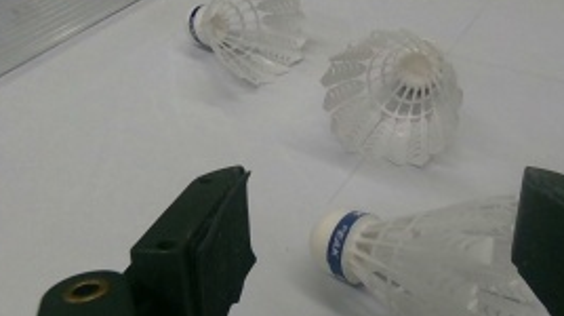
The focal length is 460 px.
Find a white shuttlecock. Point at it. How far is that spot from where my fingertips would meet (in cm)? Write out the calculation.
Where the fingertips would meet: pixel (382, 214), depth ≈ 11.2 cm
White shuttlecock: pixel (388, 79), depth ≈ 23.8 cm
Ahead = object depth − fingertip depth = 23.8 − 11.2 = 12.6 cm
Right of the fingertips ≈ 1.3 cm
Down from the fingertips ≈ -6.3 cm
Straight-line distance = √(ahead² + right² + down²) = √(12.6² + 1.3² + (-6.3)²) = 14.1 cm
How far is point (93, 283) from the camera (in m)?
0.069
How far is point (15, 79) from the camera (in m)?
0.294
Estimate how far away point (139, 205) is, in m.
0.211
